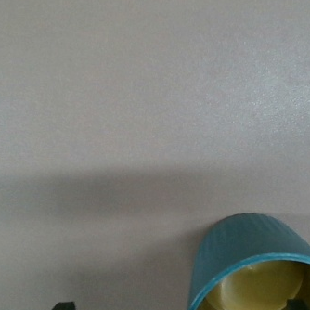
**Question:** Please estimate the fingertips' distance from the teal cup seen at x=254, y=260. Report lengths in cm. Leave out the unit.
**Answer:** 4.3

